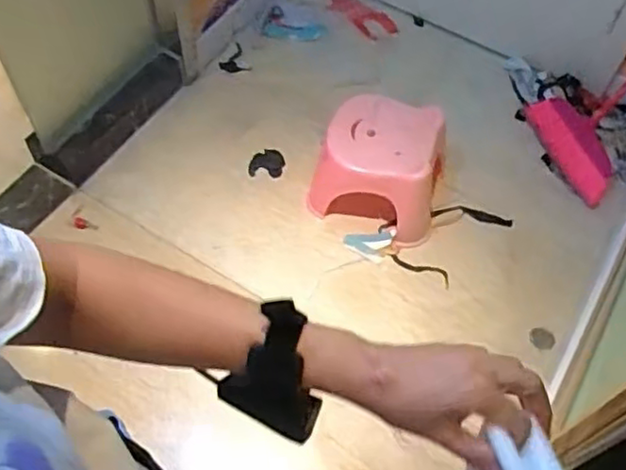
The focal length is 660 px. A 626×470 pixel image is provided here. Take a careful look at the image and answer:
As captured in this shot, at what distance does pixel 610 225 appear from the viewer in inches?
69.35

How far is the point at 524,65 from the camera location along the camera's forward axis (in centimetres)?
201.9

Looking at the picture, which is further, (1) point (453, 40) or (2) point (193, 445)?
(1) point (453, 40)

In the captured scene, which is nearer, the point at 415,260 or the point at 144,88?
the point at 415,260

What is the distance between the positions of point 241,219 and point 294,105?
43.8 centimetres

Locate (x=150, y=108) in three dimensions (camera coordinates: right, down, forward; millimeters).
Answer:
(-455, -355, 1832)

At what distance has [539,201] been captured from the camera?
71.67 inches

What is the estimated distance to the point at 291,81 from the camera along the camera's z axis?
2.052m

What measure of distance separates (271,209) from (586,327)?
0.851 m

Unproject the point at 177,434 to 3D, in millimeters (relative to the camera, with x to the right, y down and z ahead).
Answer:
(-297, 438, 1441)

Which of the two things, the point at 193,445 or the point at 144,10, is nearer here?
the point at 193,445

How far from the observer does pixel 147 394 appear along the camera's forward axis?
4.782 feet

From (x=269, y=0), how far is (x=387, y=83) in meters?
0.501

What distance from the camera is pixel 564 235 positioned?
1.738 m

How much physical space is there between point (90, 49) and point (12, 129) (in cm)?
32.8

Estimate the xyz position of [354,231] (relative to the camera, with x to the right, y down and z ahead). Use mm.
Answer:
(110, -9, 1714)

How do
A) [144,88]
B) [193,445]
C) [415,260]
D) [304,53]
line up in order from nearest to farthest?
[193,445] → [415,260] → [144,88] → [304,53]

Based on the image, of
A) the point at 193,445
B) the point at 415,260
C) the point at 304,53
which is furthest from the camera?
the point at 304,53

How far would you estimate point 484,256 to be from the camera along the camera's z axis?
1713 mm

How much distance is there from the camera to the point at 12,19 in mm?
1777

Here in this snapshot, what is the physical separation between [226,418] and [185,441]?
104 mm

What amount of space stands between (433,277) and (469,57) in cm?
81.2

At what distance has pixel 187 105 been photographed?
190.4cm
